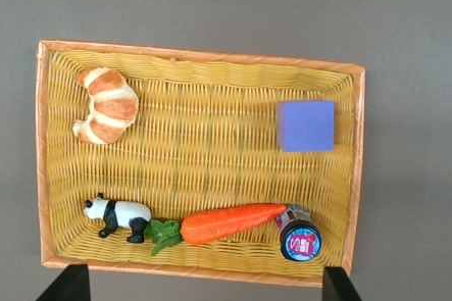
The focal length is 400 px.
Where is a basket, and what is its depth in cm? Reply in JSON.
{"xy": [199, 150], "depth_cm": 54.3}
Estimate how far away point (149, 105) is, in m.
0.535
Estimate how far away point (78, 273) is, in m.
0.140
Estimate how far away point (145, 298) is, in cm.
57.0
